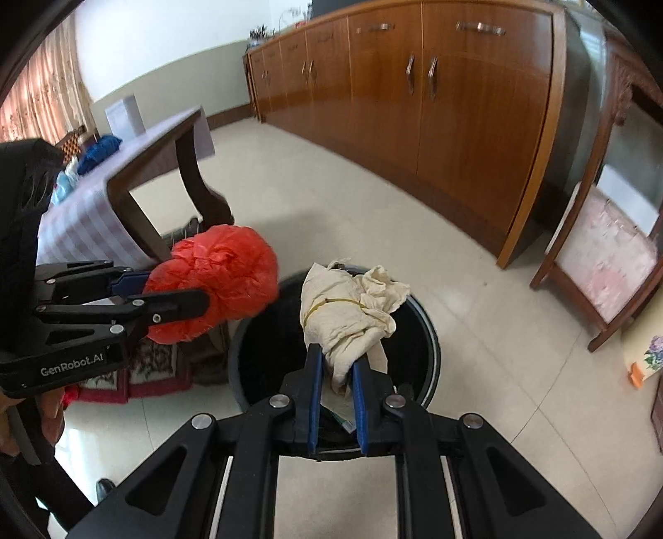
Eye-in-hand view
From the lens, the spot at (226, 139) is about 68.7 inches away.
The direct distance between the spot at (323, 200) and the spot at (178, 183) works out to 37.5 inches.
The distance between the camera and the spot at (500, 199) comes out to 21.4 inches.
The camera sees the spot at (323, 200) at a depth of 35.5 inches.
Of the two, the spot at (293, 404) and the spot at (178, 183), the farther is the spot at (178, 183).
The spot at (198, 133) appears at a camera distance of 20.5 inches.
From the lens, the spot at (502, 244) is about 24.0 inches away.
The actual distance between the spot at (293, 404) and the spot at (198, 133) is close to 28.4 inches.
